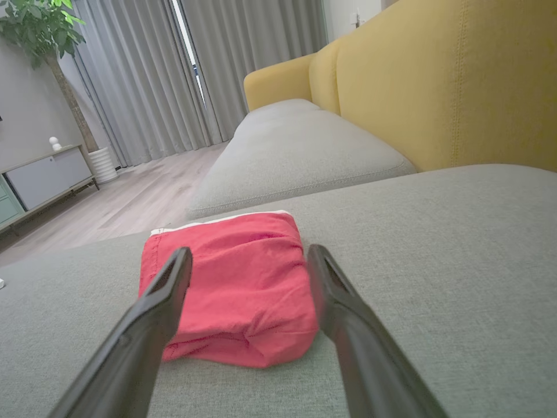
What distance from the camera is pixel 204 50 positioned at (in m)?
3.409

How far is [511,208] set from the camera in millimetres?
330

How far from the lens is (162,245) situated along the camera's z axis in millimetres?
288

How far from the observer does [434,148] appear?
25.10 inches

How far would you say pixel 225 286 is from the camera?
0.781ft

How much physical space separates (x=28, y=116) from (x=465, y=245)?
11.793 ft

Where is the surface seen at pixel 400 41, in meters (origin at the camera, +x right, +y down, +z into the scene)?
(0.279, -0.385, 0.716)

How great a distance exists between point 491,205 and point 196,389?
0.360 meters

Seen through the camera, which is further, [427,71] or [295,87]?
[295,87]

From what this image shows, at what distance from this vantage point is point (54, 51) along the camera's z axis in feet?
9.131

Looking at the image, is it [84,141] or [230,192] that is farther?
[84,141]

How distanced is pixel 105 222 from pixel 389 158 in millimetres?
1880

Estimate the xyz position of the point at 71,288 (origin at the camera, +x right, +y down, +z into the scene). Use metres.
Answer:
(-0.276, 0.105, 0.344)

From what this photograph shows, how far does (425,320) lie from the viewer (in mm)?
214

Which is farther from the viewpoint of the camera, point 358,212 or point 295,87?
point 295,87

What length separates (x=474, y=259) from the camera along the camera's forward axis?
0.264m

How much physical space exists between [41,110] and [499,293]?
12.422 feet

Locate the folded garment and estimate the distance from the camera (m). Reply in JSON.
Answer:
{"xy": [234, 278], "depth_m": 0.239}
